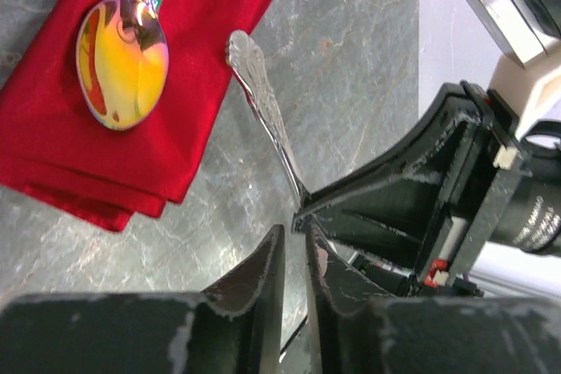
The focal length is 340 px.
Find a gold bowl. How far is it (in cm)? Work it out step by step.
Pixel: (121, 62)
Opposite edges: (76, 65), (167, 65)
Size in pixels = 167 - 76 = 91 px
True size: about 4.3 cm
Distance = focal length * true size / size in pixels = 340 * 4.3 / 91 = 16.1 cm
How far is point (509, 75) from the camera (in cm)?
15.3
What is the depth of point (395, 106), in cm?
48.0
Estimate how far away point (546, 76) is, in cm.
13.7
